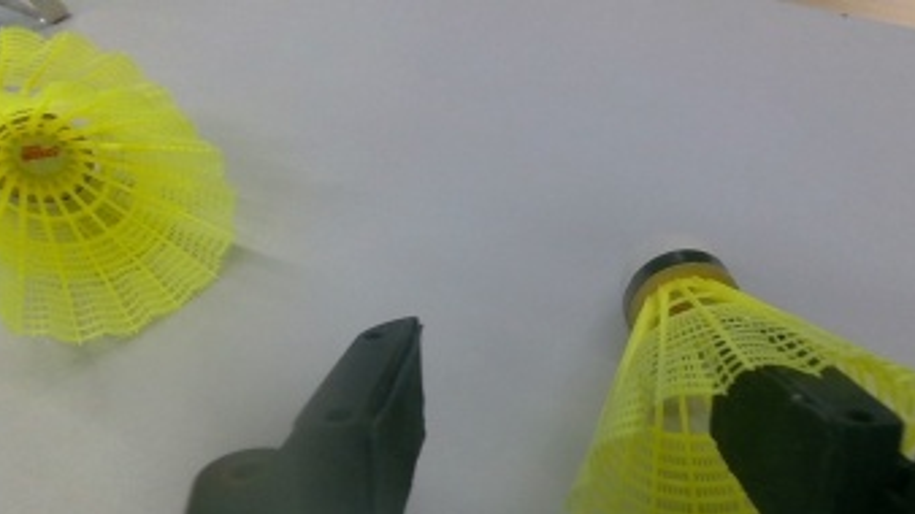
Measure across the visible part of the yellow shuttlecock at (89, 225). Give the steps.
Real span ~ 8.5 cm
Opposite edges: (89, 41), (89, 339)
Span in the image = 339 - 41 = 298 px
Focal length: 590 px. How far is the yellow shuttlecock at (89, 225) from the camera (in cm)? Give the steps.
Distance from the camera = focal length * real span / span in the image = 590 * 8.5 / 298 = 16.8 cm
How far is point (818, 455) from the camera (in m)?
0.070
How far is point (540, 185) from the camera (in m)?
0.191
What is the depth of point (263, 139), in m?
0.210
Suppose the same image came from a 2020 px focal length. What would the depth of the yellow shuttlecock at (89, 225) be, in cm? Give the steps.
Distance from the camera = focal length * real span / span in the image = 2020 * 8.5 / 298 = 57.6 cm
